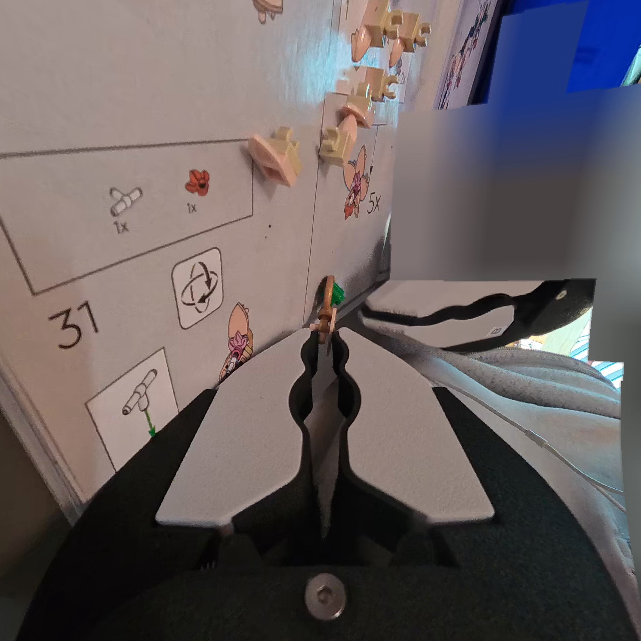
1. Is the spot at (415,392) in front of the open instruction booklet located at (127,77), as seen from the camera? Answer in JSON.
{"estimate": false}
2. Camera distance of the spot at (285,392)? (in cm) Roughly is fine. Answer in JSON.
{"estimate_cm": 9}
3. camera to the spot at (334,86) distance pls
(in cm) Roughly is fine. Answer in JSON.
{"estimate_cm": 11}
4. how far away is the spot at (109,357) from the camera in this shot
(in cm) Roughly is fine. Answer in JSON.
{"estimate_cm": 7}
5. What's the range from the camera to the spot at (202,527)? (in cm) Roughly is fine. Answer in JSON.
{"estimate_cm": 6}
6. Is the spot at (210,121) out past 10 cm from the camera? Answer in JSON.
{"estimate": false}
